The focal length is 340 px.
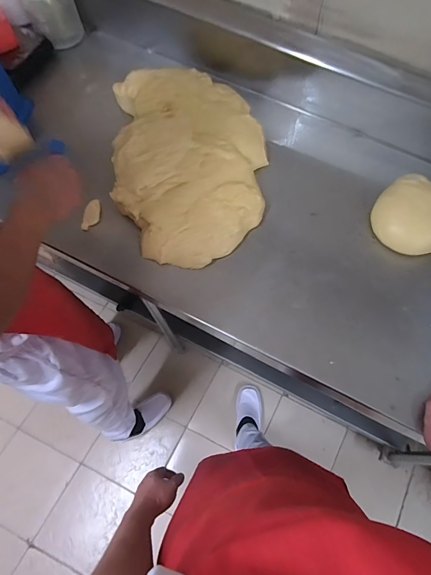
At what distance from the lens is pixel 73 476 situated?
1.333m

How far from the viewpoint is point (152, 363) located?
1.506 m

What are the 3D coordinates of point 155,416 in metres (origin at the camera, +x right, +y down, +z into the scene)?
(-0.241, 0.534, 1.386)

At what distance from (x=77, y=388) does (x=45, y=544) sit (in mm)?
927

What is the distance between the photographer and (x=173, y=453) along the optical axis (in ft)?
4.434

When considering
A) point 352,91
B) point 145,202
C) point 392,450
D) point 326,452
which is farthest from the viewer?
point 326,452

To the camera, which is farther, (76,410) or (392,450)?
(392,450)

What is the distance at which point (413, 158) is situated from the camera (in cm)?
86.3

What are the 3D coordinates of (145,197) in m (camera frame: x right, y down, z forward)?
(-0.142, -0.187, 0.768)

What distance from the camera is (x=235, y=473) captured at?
1.869 ft

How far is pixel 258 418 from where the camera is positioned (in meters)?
1.313

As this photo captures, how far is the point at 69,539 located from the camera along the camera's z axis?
1.247 meters

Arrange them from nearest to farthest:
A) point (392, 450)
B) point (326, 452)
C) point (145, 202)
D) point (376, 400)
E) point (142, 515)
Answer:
point (142, 515) → point (376, 400) → point (145, 202) → point (392, 450) → point (326, 452)

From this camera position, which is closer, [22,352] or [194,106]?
[22,352]

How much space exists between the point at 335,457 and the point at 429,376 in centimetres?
85.2

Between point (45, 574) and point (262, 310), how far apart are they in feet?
4.310

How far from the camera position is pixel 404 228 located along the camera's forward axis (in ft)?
2.359

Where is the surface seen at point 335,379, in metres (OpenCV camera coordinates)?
(0.240, 0.185, 0.639)

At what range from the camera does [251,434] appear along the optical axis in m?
1.178

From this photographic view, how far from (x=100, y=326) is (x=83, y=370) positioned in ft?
0.406

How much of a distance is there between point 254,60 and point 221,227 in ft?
1.938

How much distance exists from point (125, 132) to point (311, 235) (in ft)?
1.549

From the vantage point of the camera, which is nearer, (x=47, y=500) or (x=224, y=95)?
(x=224, y=95)
